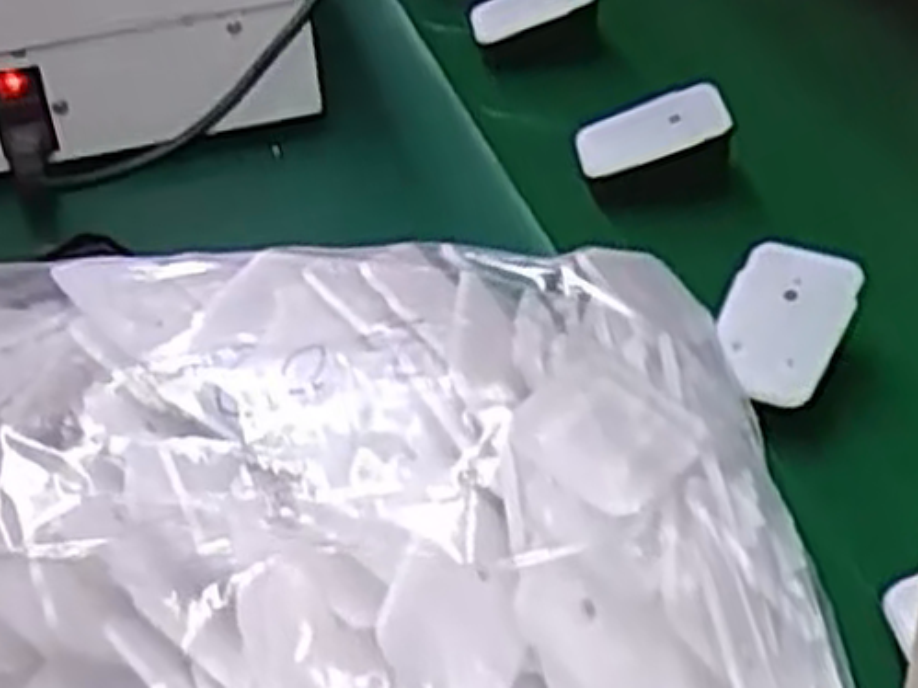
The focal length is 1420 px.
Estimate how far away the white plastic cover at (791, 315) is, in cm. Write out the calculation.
Edges: (829, 253), (754, 401)
True size ~ 6.2 cm
Size in pixels = sqrt((829 - 754)**2 + (401 - 253)**2) = 166 px
Distance = focal length * true size / size in pixels = 1420 * 6.2 / 166 = 53.0 cm
